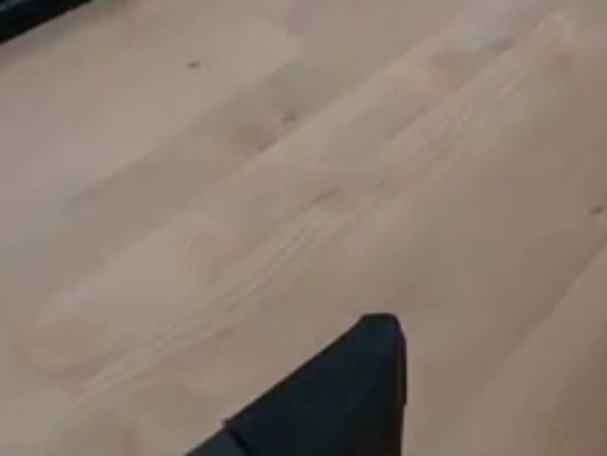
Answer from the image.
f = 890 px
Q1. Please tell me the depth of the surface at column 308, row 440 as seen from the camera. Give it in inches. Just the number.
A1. 2.9

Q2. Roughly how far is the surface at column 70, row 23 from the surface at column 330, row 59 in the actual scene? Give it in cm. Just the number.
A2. 15.7

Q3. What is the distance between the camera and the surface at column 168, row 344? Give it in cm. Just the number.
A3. 40.6

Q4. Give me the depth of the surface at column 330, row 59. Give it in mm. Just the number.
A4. 540

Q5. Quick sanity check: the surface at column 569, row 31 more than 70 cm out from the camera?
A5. No.

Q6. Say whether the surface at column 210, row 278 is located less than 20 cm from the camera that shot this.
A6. No.

